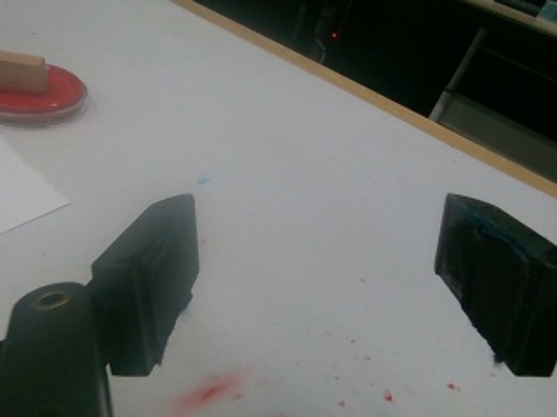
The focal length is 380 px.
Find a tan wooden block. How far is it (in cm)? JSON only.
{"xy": [13, 70], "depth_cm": 25.9}
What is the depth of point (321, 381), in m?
0.181
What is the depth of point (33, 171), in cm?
23.6
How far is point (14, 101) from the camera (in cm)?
26.1
